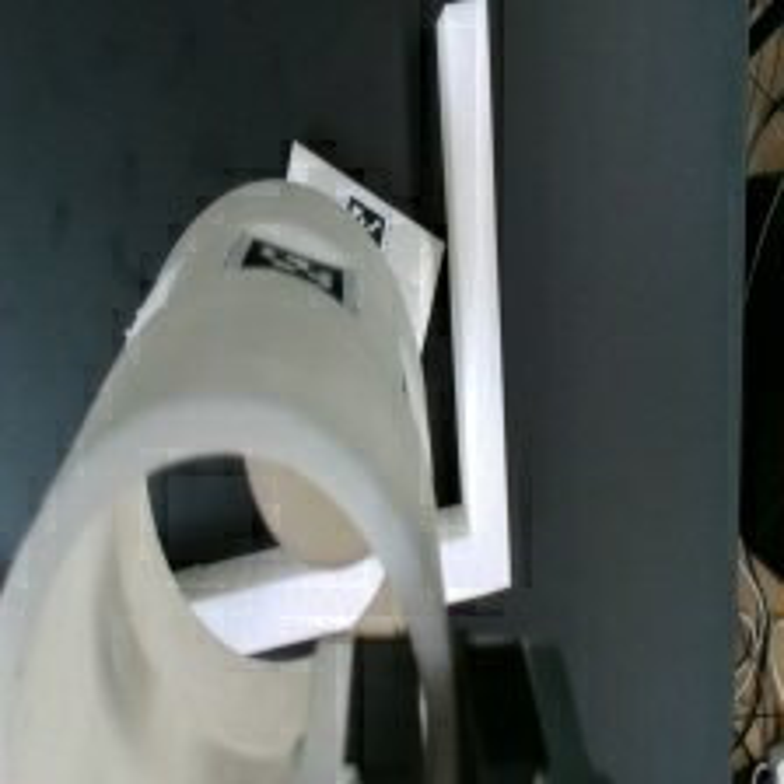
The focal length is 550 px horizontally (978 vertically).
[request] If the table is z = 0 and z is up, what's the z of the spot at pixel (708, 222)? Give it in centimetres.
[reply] 0.0
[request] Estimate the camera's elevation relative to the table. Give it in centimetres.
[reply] 30.8
